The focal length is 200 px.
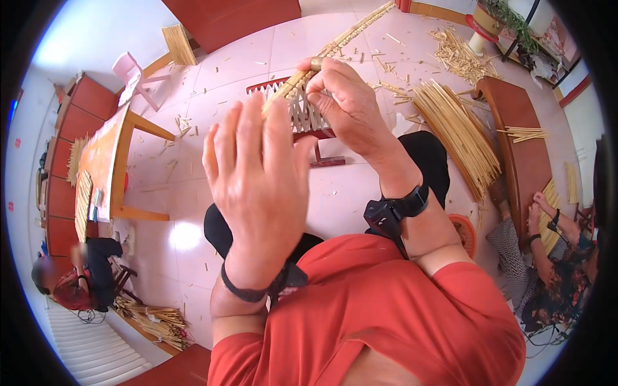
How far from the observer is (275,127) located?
14.1 centimetres

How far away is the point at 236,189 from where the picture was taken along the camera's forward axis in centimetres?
13.9

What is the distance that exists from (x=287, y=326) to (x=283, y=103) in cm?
26.3

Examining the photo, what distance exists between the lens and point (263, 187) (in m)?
0.136

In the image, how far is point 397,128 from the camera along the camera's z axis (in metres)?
0.810

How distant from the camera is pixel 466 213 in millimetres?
695

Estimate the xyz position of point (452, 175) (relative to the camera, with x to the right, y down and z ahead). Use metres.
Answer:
(0.660, -0.040, 0.734)

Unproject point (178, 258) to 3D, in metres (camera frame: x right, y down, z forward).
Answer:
(-0.743, 0.427, 0.901)

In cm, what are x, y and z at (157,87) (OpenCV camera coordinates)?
(-133.1, -85.3, 120.4)

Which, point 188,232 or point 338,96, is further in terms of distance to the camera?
point 188,232

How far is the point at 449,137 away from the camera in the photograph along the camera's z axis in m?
0.718

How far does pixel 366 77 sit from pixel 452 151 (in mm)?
569

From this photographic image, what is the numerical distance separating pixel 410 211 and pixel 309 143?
175 millimetres

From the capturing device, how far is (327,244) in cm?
43.3

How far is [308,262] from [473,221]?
2.705 ft

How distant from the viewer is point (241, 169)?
0.459ft

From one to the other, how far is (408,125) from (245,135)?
0.872 metres

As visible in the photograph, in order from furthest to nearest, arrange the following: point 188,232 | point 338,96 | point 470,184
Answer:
point 188,232 > point 470,184 > point 338,96

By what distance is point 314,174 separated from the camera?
0.813 meters

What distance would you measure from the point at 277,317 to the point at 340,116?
11.04 inches

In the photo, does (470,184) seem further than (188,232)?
No

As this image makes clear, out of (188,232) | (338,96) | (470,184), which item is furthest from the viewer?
(188,232)
